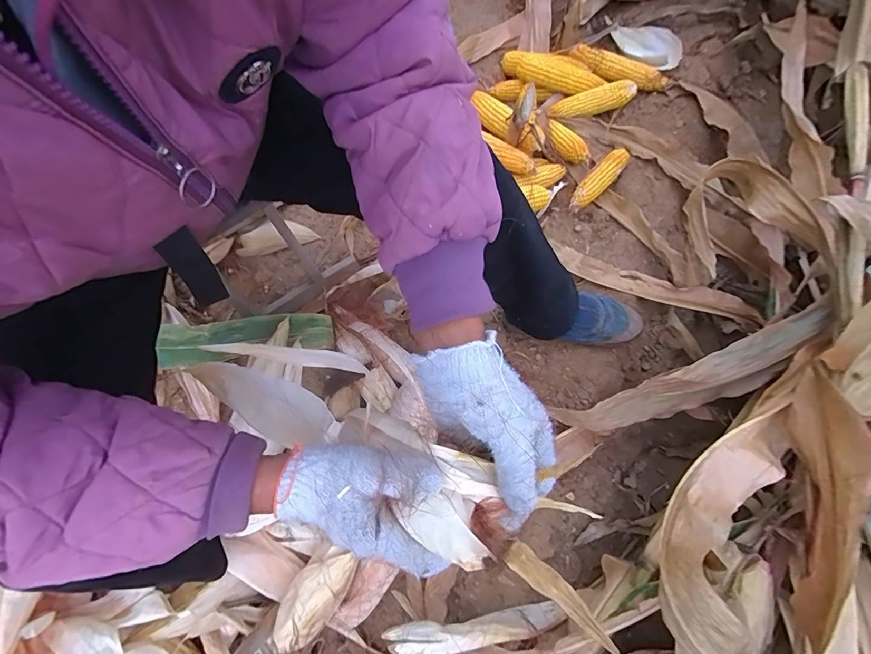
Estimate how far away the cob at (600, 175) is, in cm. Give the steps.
Endpoints: (627, 151), (570, 207)
Actual size ≈ 15.6 cm
Apparent size = √((627 - 570)² + (207 - 151)²) = 80 px
Focal length ≈ 390 px
Depth = focal length · actual size / apparent size = 390 · 15.6 / 80 = 76.0 cm
